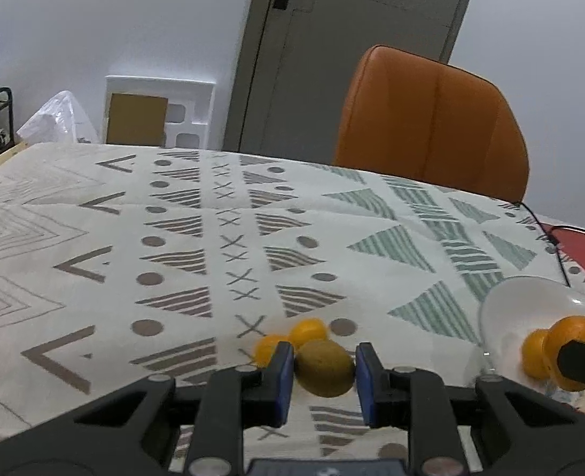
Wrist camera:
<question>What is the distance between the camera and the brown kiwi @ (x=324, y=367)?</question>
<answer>roughly 0.133 m</answer>
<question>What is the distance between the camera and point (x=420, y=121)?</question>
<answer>roughly 0.739 m</answer>
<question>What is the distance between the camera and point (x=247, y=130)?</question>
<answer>roughly 1.652 m</answer>
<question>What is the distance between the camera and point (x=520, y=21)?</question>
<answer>roughly 1.118 m</answer>
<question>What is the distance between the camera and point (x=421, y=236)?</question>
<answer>roughly 0.382 m</answer>
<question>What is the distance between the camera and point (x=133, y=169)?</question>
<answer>roughly 0.383 m</answer>
